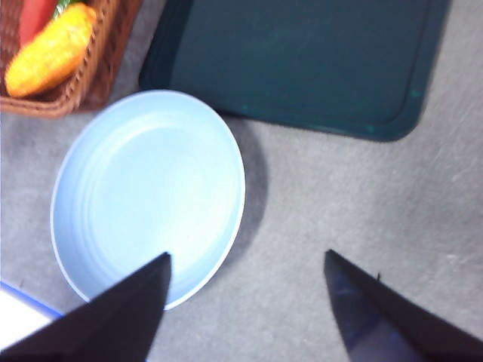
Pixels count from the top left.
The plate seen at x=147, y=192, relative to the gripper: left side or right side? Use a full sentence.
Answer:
Horizontally, the plate seen at x=147, y=192 is offset from the gripper to the left.
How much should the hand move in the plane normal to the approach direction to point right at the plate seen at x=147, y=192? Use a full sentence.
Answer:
Aligning the claw with the plate seen at x=147, y=192 in gripper coordinates takes 3.8in left and 2.2in down.
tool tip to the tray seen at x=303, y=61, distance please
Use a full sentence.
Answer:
The gap between the jaw tips and the tray seen at x=303, y=61 is about 8.8in.
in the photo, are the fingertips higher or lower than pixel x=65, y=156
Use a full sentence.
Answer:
In the photo, the fingertips appear lower than pixel x=65, y=156.
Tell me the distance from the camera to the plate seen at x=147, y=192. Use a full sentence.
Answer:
The distance from the camera to the plate seen at x=147, y=192 is 12.8in.
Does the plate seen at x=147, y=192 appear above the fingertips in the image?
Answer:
Yes.
